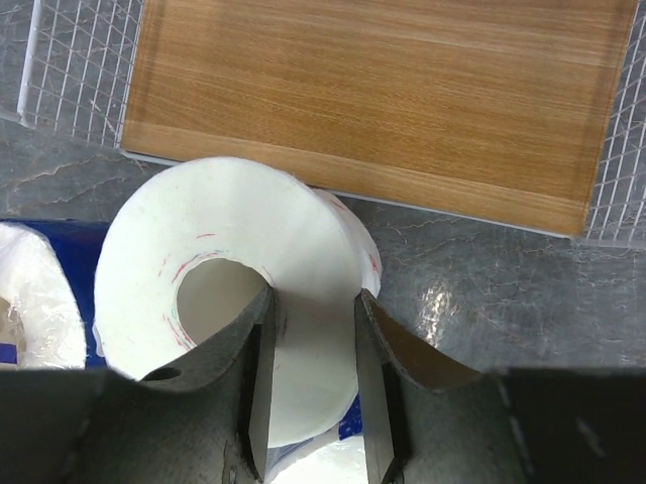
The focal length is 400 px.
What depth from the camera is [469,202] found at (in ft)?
0.756

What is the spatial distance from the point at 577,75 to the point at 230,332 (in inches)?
9.30

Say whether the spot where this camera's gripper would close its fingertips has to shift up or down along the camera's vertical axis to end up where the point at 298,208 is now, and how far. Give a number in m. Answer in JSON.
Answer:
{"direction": "up", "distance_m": 0.033}

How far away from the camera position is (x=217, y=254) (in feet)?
0.477

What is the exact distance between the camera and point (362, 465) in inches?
5.73

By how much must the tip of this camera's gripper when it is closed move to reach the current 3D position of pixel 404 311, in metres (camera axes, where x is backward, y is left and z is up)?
(-0.102, -0.055, -0.023)

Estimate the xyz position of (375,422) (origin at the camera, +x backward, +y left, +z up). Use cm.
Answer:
(-7.6, -1.1, -3.5)

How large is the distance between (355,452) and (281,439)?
28 millimetres

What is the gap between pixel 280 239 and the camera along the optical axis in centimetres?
14.1

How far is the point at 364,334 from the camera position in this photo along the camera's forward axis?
9.8 cm

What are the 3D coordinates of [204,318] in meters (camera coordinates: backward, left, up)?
(-0.153, 0.045, -0.029)

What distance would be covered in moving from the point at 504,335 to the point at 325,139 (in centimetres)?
16.3

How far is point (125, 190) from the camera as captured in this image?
0.273m

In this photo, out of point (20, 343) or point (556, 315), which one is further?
point (556, 315)

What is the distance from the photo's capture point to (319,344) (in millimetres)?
140

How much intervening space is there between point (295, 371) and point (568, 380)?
0.118m

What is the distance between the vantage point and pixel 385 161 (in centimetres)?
23.6

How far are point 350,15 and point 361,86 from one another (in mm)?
43

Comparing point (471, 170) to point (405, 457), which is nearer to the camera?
point (405, 457)

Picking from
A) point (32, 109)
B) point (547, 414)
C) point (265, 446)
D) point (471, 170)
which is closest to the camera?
point (547, 414)

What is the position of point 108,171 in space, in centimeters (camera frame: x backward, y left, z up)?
(-27.5, 14.9, 5.0)

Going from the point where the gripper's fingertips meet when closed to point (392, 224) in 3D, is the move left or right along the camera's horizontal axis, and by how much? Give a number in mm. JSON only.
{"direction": "right", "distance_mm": 47}

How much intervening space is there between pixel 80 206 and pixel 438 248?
249 millimetres

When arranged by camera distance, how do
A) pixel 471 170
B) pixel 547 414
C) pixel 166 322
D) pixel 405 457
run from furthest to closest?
pixel 471 170 > pixel 166 322 > pixel 405 457 > pixel 547 414

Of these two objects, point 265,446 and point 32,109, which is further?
point 32,109

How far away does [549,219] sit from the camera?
22.5 centimetres

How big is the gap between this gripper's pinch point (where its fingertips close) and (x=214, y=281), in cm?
4.0
